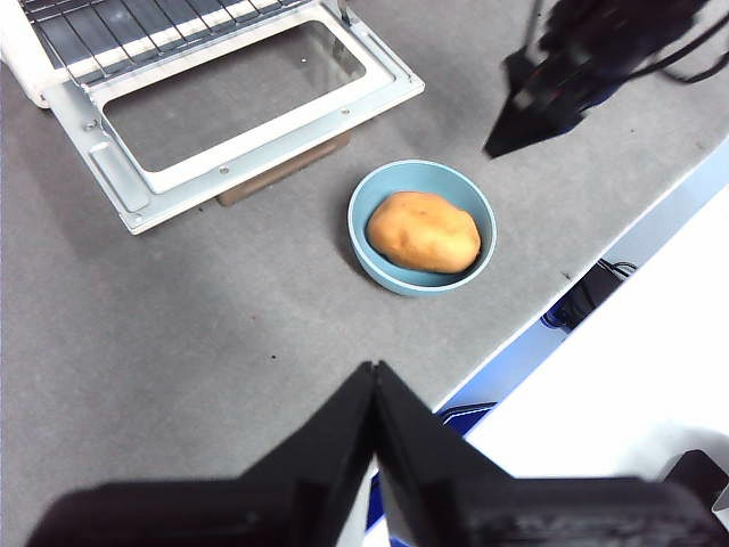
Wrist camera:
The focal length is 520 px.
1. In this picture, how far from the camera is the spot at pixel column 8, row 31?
Around 14.5 inches
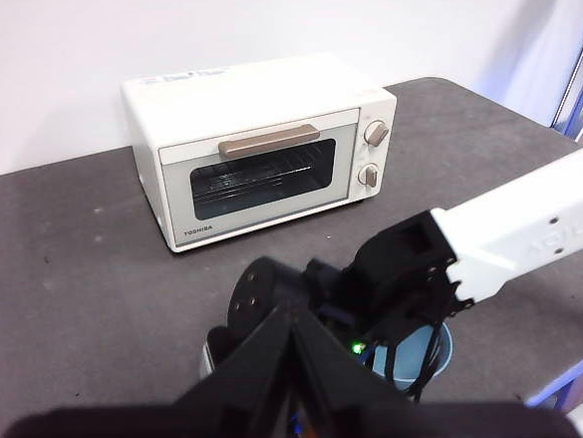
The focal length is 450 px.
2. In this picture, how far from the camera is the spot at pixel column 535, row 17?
Around 54.0 inches
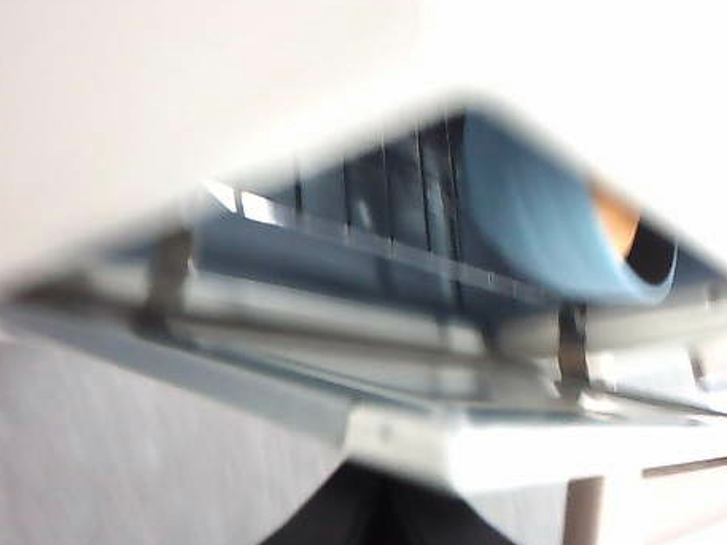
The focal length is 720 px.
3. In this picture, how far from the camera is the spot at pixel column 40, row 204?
Around 5.8 inches
